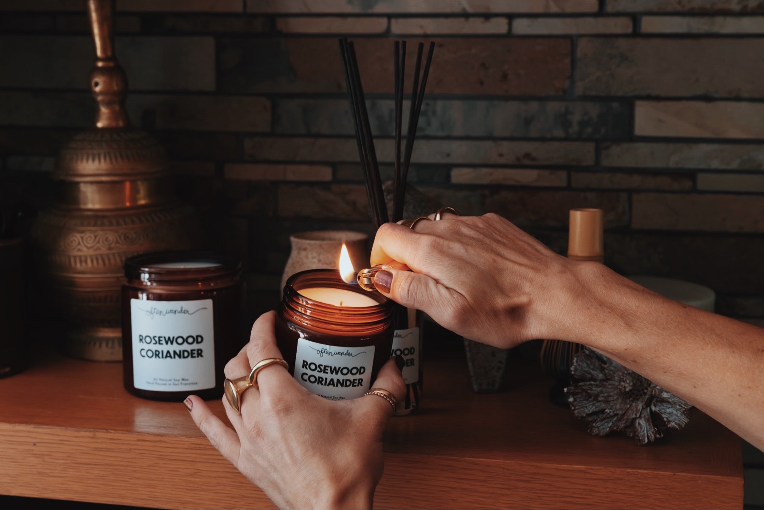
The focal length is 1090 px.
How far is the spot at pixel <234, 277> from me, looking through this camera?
80.7 cm from the camera.
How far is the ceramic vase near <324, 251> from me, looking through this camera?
82.6 cm from the camera.
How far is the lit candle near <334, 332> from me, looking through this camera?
68.8 cm from the camera.
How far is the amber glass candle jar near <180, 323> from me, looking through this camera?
77.7 cm from the camera.
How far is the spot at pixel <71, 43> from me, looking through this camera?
99.0 cm from the camera.
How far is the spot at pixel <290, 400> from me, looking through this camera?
66.3 cm from the camera.
